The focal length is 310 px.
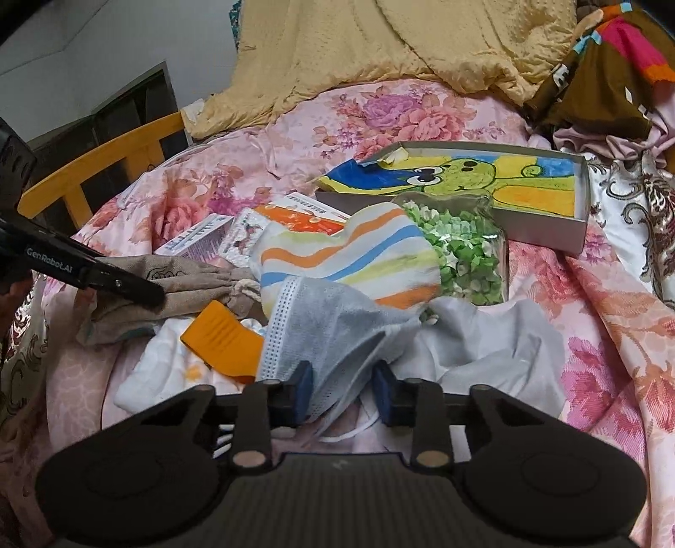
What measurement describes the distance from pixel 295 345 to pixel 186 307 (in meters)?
0.119

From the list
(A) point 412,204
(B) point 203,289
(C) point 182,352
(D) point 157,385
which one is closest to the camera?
(D) point 157,385

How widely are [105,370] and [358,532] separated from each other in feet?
0.856

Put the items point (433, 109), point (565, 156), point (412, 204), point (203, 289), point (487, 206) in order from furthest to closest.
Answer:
1. point (433, 109)
2. point (565, 156)
3. point (412, 204)
4. point (487, 206)
5. point (203, 289)

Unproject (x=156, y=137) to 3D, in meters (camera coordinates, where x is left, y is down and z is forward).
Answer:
(0.471, -0.396, 0.626)

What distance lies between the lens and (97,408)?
7.02 inches

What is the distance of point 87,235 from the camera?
0.305 meters

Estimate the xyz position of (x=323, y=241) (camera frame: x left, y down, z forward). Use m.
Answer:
(0.013, -0.038, 0.228)

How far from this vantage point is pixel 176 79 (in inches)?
46.05

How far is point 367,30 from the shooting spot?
2.151 feet

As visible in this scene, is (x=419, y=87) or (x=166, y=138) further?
(x=166, y=138)

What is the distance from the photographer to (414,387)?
0.311ft

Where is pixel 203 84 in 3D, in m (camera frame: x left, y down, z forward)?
(0.670, -1.010, 1.162)

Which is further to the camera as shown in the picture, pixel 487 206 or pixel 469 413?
pixel 487 206

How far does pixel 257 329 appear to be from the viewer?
21.3 cm

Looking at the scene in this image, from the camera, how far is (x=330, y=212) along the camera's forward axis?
338mm

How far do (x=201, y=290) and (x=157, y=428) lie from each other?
164 mm

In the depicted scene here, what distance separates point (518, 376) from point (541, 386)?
1.7cm

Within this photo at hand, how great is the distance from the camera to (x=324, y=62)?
0.688 m

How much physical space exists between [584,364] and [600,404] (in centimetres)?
3.2

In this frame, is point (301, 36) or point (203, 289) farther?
point (301, 36)

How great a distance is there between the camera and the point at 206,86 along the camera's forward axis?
1.164 meters

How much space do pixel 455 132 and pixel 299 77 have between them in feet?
1.554
